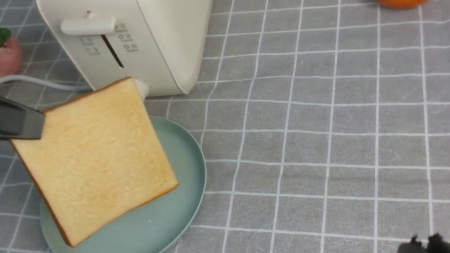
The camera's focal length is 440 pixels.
[request] In a selfie-style mirrored version of this photo, is the plate at (136, 237) on the right side?
[reply] yes
[request] If you stood in front of the camera looking at it, would the plate at (136, 237) be on your left?
[reply] no
